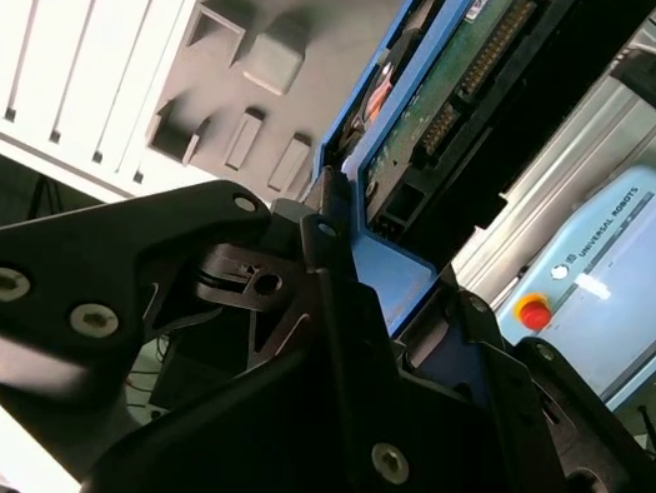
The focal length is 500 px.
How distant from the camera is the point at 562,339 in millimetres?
537

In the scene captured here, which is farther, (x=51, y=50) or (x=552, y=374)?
(x=51, y=50)

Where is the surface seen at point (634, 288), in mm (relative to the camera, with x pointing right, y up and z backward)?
(322, -44, -506)

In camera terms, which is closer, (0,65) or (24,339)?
(24,339)

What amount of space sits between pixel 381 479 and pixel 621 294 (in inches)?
21.24

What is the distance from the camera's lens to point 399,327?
140 mm

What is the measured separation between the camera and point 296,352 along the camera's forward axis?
0.085 m

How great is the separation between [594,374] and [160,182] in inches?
20.84

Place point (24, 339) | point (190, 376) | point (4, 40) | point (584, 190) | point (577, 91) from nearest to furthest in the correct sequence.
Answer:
1. point (24, 339)
2. point (577, 91)
3. point (4, 40)
4. point (584, 190)
5. point (190, 376)

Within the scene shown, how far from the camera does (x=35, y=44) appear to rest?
1.381 ft

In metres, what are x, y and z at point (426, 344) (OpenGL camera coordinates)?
(0.025, -0.025, -0.126)

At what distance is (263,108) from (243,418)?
39.8 cm

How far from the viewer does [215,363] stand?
1.212 m

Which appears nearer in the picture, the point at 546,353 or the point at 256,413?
the point at 256,413

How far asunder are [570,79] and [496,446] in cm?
8.2

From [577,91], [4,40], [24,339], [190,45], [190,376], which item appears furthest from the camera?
[190,376]

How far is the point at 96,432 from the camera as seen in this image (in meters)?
0.066

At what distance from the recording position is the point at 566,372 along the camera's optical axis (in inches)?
4.52

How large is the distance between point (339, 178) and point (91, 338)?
0.103 meters

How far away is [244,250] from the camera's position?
10.4cm

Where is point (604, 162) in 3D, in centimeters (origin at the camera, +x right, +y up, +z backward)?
(26.5, 8.1, -46.7)

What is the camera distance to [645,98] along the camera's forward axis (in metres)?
0.304
